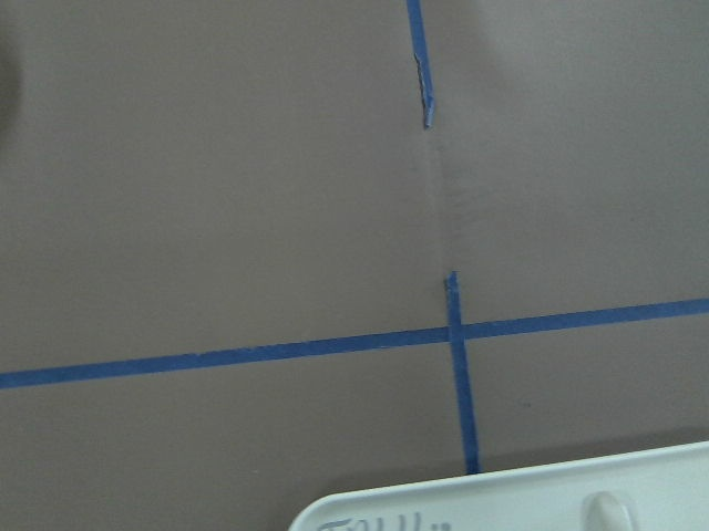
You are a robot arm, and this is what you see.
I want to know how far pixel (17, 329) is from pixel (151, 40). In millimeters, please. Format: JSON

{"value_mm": 216}

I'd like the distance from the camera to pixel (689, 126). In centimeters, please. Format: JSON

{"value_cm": 37.3}

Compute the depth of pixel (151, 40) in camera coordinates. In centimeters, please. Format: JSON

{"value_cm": 36.5}

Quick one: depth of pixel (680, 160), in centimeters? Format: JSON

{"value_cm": 36.8}

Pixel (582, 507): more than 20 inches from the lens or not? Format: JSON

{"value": false}

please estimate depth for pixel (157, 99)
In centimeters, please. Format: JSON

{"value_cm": 35.7}

